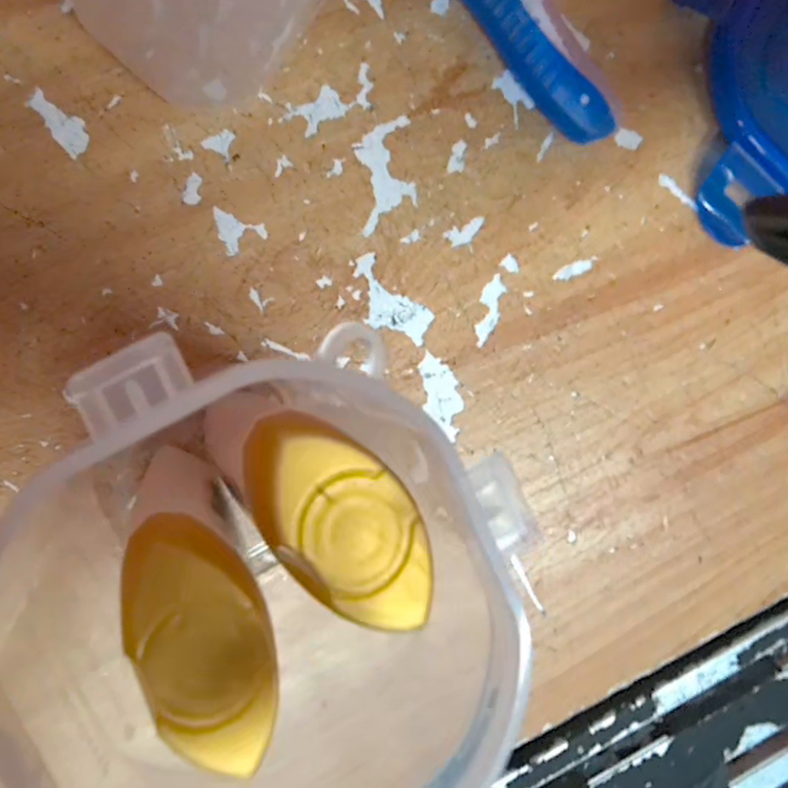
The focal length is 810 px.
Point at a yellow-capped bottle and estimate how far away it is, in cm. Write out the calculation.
Position in the image: (337, 515)
Edges: (270, 548), (387, 466)
Span in pixels = sqrt((387 - 270)**2 + (548 - 466)**2) = 143 px
Real span ~ 2.3 cm
Distance = focal length * real span / span in pixels = 810 * 2.3 / 143 = 13.0 cm
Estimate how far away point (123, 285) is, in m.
0.239
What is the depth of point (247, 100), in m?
0.242
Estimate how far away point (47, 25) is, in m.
0.229
